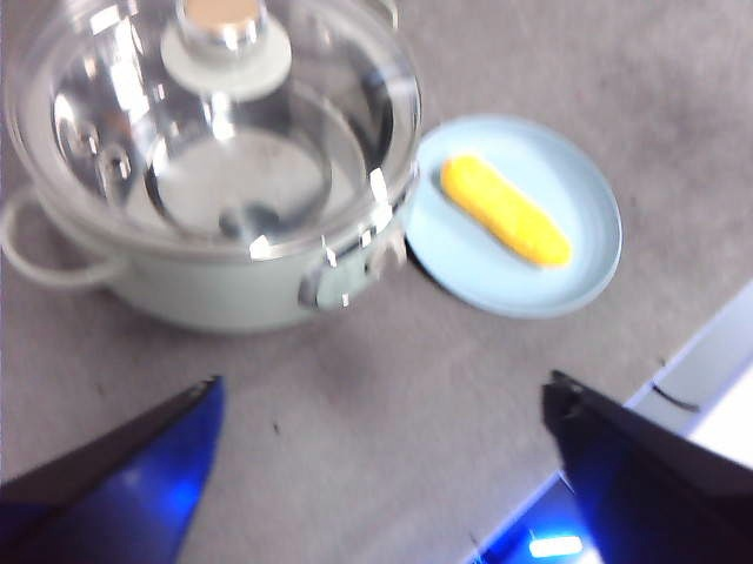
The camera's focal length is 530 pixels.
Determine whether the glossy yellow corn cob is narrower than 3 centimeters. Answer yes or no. no
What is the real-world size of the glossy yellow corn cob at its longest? 13.6 centimeters
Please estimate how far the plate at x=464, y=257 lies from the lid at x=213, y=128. 22.9 centimeters
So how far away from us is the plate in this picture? 45.6 centimeters
